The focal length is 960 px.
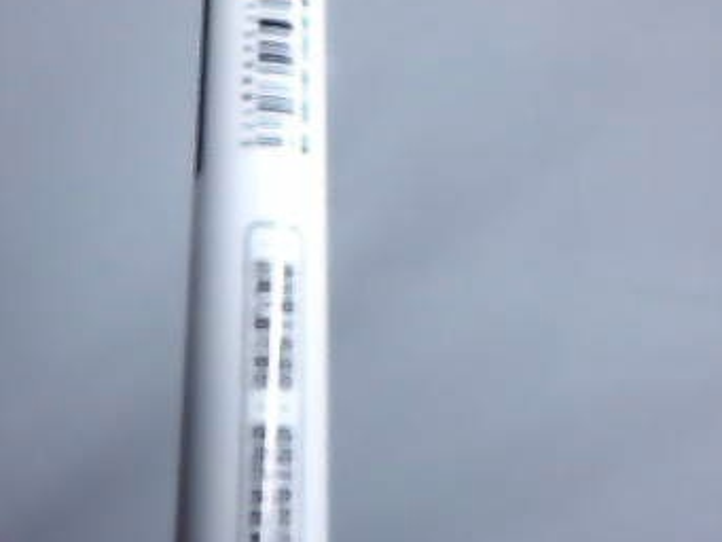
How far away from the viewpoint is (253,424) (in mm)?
93

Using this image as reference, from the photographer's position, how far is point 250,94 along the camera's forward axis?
10.5cm

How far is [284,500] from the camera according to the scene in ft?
0.301

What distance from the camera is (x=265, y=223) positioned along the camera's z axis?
0.329 ft

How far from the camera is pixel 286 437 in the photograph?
9.4 centimetres

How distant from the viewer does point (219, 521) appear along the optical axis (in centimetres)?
9.0

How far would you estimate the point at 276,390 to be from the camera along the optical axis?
0.095 metres
